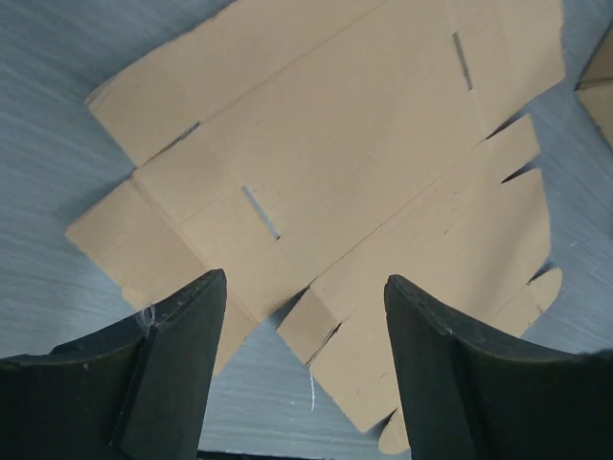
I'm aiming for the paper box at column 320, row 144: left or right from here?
Right.
